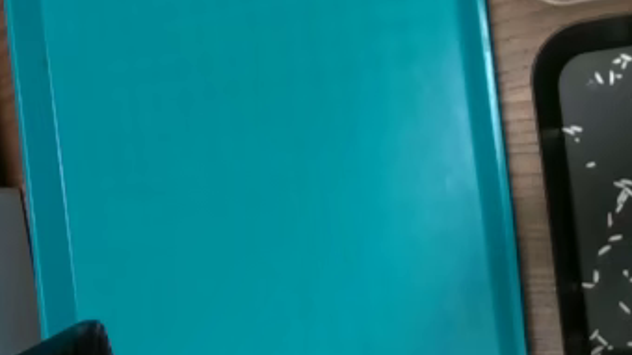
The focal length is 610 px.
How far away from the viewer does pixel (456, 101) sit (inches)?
~12.1 inches.

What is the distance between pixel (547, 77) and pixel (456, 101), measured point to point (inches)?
~1.9 inches.

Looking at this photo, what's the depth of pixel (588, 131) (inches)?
~11.0 inches.

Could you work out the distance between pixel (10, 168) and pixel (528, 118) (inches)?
~13.6 inches.

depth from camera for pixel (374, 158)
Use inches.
~12.9 inches.

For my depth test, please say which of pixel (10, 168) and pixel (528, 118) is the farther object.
Pixel (10, 168).

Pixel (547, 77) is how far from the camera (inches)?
~11.3 inches.

